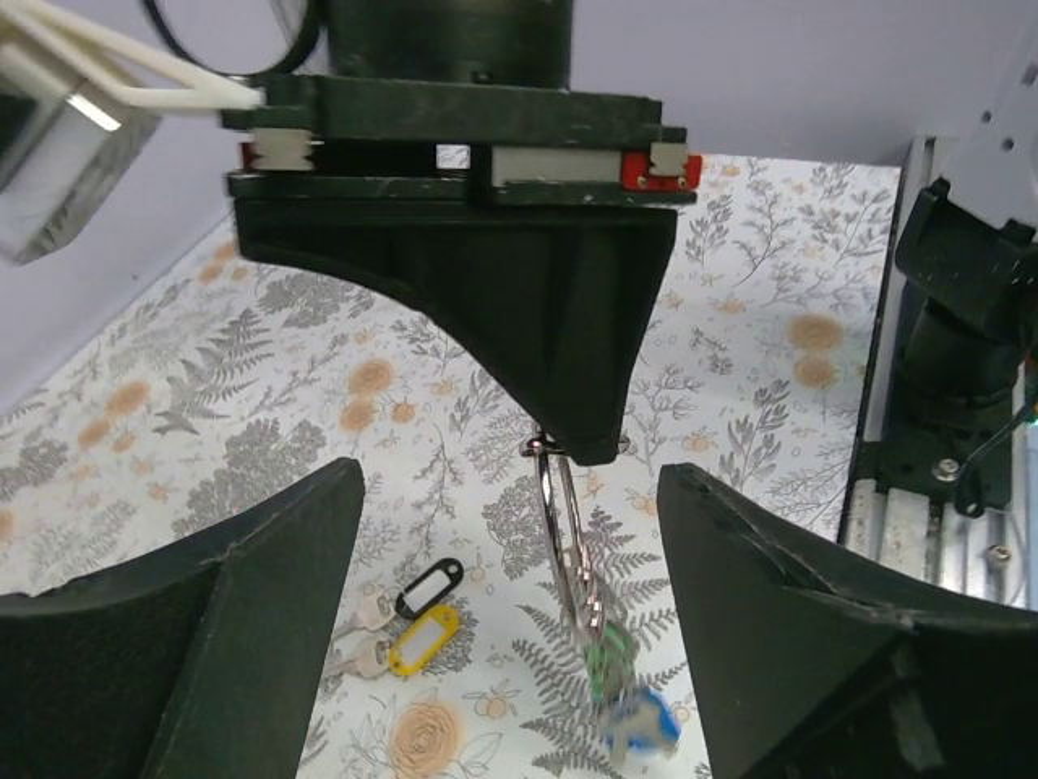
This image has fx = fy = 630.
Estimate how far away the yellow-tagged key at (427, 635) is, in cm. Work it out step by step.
Actual size ~ 5.1 cm
Endpoints: (392, 671), (455, 608)
Apparent size = sqrt((455 - 392)**2 + (671 - 608)**2) = 89 px
Depth = focal length * actual size / apparent size = 630 * 5.1 / 89 = 36.1 cm
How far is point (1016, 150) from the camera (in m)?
0.29
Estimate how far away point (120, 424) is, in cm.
55.3
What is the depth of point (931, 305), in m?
0.38
